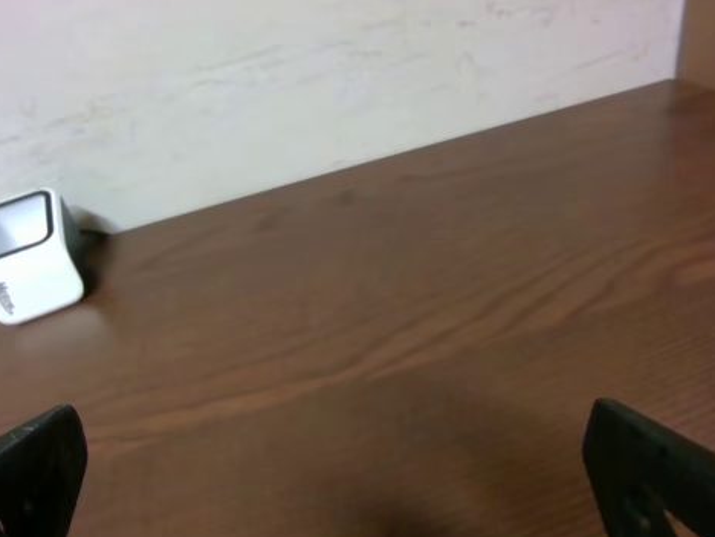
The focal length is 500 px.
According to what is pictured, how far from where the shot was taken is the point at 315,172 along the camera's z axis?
0.603m

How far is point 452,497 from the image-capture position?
9.62 inches

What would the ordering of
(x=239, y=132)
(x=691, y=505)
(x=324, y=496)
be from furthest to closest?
(x=239, y=132) → (x=324, y=496) → (x=691, y=505)

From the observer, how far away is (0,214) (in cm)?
48.0

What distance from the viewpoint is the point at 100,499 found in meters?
0.279

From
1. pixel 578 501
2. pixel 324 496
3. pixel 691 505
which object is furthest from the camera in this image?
pixel 324 496

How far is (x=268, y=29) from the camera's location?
0.511 metres

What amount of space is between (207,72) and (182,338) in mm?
296

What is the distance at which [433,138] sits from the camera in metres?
0.615

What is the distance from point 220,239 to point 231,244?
0.071 ft

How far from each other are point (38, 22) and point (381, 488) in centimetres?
52.1

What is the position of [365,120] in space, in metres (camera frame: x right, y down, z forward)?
(0.009, -0.174, 0.584)

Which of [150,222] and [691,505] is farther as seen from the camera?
[150,222]

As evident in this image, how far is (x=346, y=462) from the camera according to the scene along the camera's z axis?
0.271 metres

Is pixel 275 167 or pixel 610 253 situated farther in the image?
pixel 275 167

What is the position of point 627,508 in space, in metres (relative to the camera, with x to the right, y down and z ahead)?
(0.046, 0.041, 0.087)

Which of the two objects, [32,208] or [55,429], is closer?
[55,429]

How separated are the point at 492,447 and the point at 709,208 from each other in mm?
283

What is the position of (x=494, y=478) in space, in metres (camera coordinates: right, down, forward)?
(0.067, 0.104, 0.249)

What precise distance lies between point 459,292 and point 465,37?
0.339 metres

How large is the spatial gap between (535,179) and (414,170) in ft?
0.433

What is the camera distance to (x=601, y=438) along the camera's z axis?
94mm

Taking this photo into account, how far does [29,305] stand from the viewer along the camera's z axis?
44.8cm
